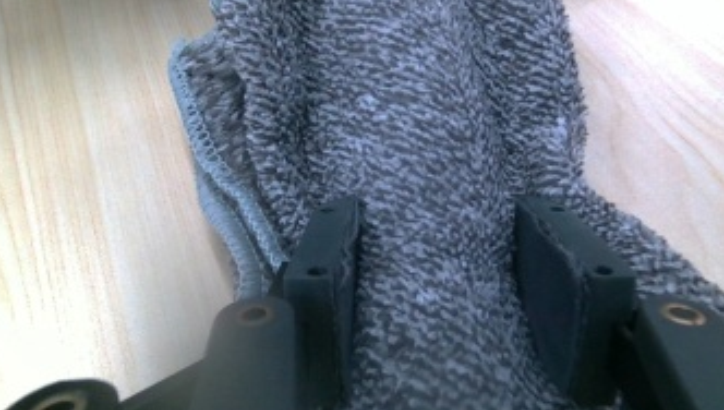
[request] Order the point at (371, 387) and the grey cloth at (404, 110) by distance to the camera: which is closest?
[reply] The point at (371, 387).
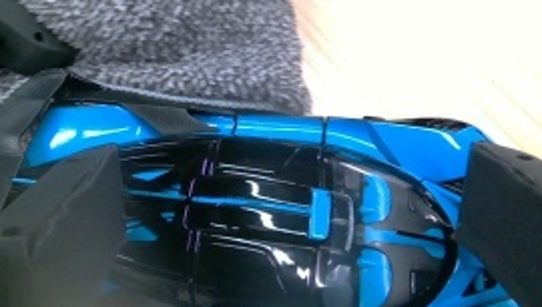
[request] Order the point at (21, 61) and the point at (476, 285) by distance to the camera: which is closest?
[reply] The point at (476, 285).
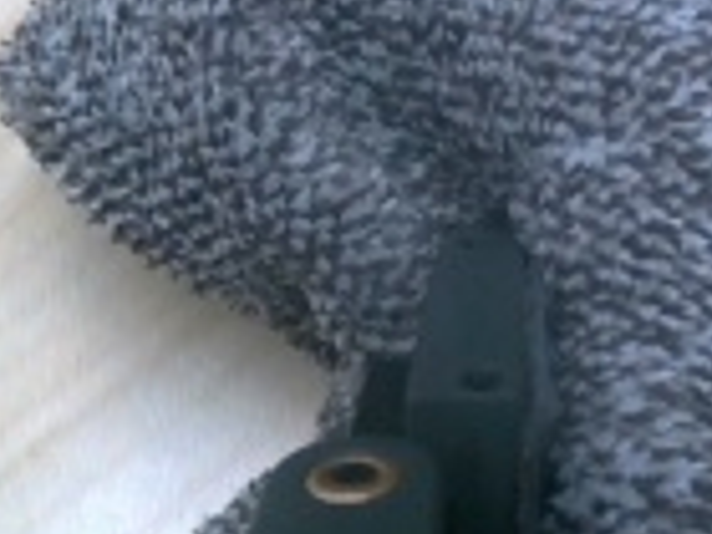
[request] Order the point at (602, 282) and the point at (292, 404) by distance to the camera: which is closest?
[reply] The point at (602, 282).
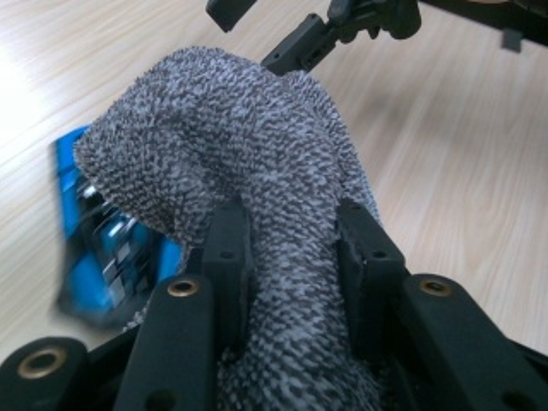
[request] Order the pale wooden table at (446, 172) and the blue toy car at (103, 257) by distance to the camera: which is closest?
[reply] The blue toy car.
